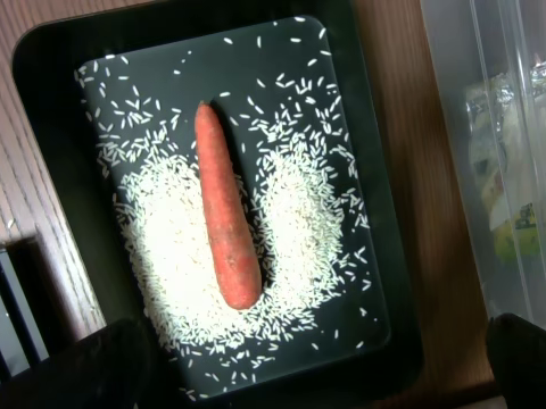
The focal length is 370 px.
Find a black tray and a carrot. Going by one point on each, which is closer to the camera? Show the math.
Black tray: at (73, 41), depth ≈ 21.2 cm
Carrot: at (229, 234), depth ≈ 23.9 cm
Comparison: 21.2 < 23.9
Answer: black tray
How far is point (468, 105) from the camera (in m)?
0.26
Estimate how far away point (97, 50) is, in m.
0.23
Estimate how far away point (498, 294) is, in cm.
27.8
